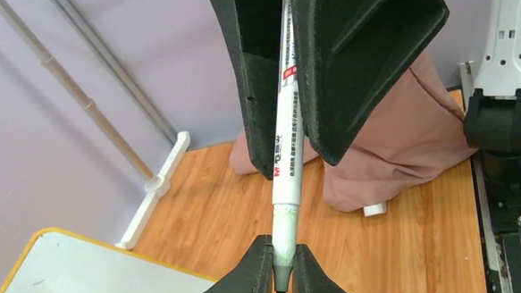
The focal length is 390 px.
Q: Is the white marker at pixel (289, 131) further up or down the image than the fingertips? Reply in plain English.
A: The white marker at pixel (289, 131) is further up in the image.
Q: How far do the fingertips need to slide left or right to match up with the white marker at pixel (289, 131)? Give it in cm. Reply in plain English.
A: That's 0.2 centimetres right.
